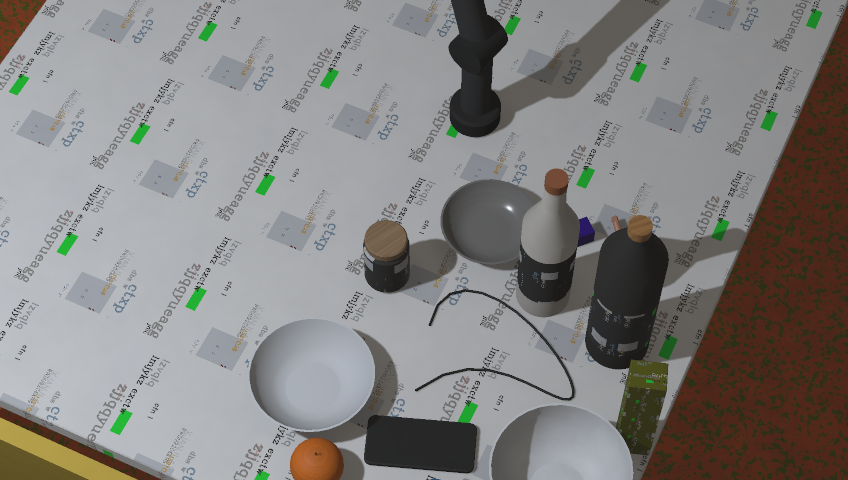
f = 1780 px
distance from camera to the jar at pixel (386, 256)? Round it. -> Roughly 2.4 m.
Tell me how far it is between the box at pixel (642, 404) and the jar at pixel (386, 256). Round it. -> Roughly 0.4 m.
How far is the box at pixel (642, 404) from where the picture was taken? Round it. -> Roughly 2.2 m.
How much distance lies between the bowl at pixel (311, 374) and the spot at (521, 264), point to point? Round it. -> Roughly 0.3 m.
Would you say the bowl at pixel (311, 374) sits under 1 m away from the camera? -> No.
